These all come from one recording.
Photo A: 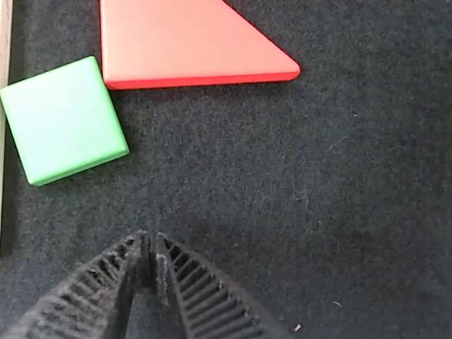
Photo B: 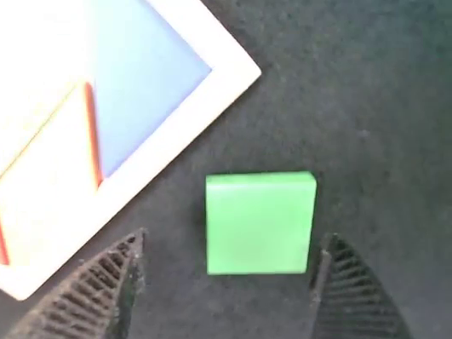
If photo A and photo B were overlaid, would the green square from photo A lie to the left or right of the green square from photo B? Left
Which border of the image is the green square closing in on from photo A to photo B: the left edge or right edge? Right edge
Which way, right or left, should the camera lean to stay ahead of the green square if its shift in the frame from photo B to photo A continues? Left
